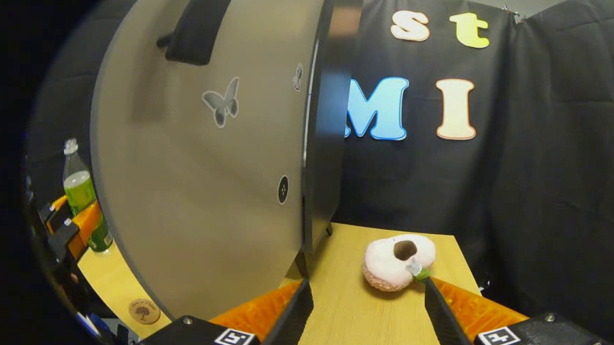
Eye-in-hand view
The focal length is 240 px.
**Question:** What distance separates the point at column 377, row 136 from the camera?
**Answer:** Approximately 32.3 inches

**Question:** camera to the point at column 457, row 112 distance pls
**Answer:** Approximately 28.8 inches

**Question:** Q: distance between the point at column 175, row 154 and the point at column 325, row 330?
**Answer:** Approximately 16.6 inches

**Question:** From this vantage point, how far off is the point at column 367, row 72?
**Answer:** Approximately 33.0 inches

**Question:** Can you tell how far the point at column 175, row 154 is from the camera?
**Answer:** Approximately 5.5 inches

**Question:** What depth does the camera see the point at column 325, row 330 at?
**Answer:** Approximately 13.7 inches

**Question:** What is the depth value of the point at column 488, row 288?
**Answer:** Approximately 25.3 inches

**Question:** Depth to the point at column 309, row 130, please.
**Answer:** Approximately 15.7 inches

